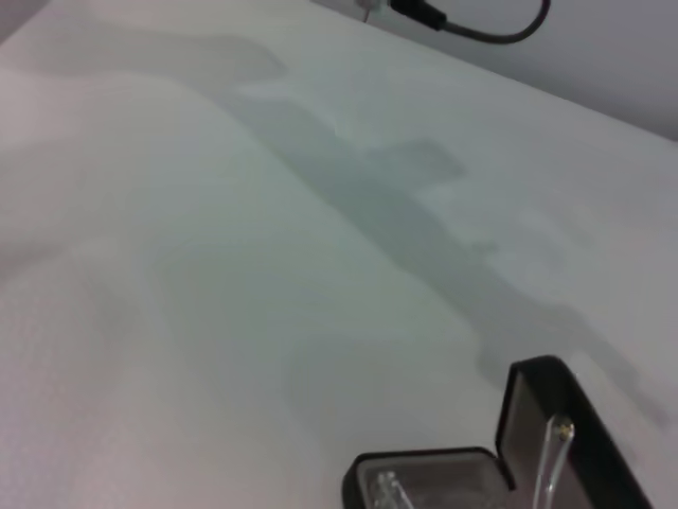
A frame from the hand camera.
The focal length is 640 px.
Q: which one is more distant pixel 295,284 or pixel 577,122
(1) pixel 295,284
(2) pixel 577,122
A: (2)
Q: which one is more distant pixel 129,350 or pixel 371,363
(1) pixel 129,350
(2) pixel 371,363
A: (2)
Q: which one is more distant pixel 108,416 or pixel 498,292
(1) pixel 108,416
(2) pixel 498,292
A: (2)
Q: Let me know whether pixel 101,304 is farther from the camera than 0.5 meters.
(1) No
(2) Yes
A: (1)
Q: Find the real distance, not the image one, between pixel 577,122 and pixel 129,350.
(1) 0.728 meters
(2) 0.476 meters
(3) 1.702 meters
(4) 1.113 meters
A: (2)
